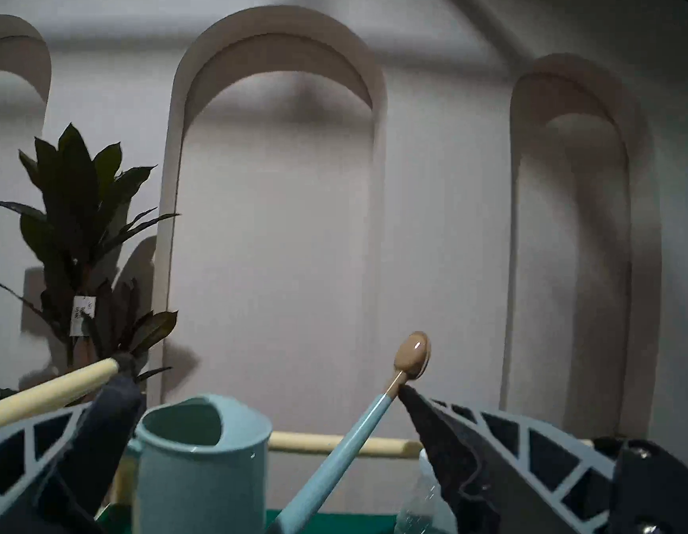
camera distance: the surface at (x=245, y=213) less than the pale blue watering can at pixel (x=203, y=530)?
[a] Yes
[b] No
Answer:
b
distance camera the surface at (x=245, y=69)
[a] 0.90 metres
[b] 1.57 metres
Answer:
b
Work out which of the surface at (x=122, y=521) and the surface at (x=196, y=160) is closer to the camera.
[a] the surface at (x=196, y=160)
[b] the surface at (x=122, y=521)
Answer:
b
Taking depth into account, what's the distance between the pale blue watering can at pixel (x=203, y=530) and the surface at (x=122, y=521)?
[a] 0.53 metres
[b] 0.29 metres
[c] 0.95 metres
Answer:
b
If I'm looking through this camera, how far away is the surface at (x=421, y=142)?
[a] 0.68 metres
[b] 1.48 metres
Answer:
b
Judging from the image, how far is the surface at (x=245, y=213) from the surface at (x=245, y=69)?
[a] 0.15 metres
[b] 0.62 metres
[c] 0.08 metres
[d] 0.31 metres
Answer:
b
